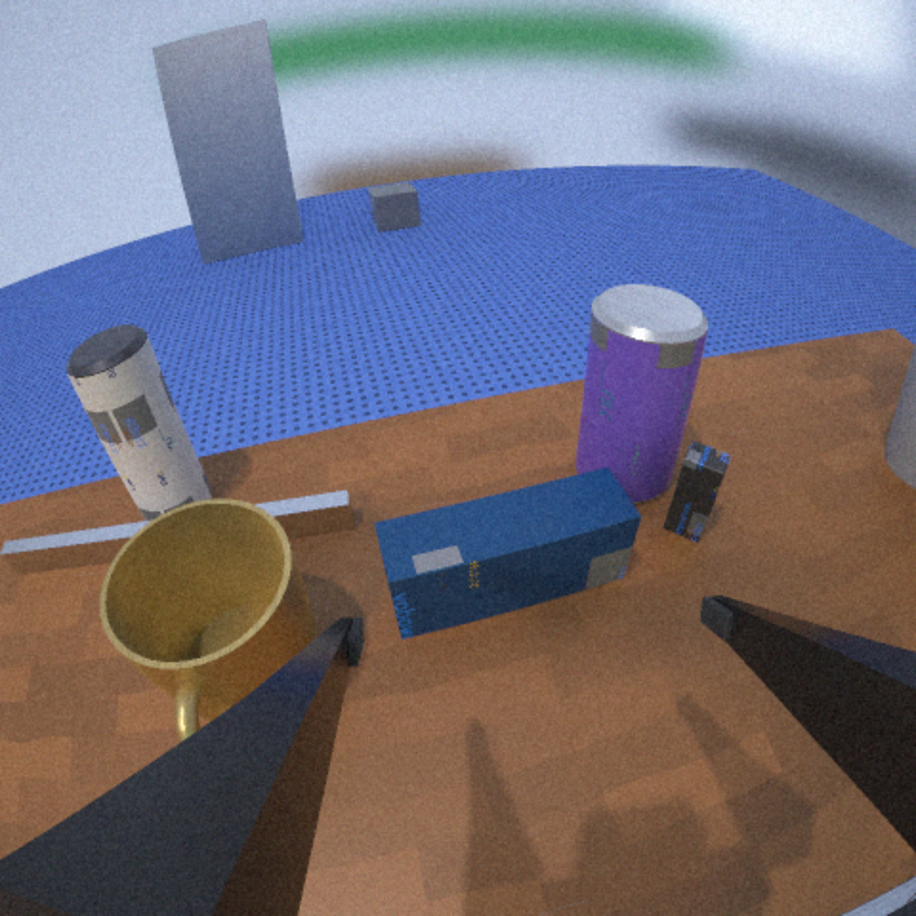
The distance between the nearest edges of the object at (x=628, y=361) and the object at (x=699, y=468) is 1.2 cm.
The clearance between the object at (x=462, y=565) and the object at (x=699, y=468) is 4.1 cm.
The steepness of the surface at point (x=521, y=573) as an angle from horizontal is 90°.
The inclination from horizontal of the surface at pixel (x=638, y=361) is 90°.
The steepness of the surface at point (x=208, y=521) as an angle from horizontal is 89°.
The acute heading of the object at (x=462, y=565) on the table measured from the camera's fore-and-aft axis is 76°.
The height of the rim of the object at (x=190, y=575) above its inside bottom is 7.5 cm.
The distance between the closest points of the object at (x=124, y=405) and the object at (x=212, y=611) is 7.6 cm.
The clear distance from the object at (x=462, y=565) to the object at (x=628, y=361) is 2.5 cm.
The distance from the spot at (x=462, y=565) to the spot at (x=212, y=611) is 14.3 cm.
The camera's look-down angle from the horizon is 42°.
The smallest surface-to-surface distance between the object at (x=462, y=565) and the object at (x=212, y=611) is 3.7 cm.
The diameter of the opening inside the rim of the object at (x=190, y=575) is 8.4 cm.
